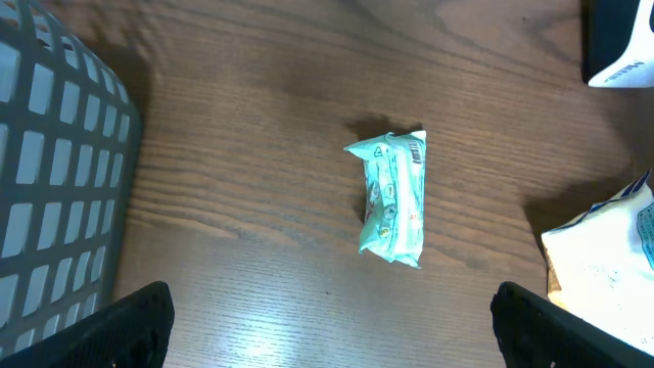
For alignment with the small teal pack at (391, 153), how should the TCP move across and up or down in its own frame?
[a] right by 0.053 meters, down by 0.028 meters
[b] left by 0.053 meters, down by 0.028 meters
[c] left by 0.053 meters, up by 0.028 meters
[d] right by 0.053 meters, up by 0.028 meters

[a]

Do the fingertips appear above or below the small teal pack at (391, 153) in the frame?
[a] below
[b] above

[a]

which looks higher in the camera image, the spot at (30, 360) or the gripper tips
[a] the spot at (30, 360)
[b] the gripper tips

[b]

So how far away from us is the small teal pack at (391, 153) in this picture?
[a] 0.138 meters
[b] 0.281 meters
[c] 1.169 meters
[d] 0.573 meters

[b]

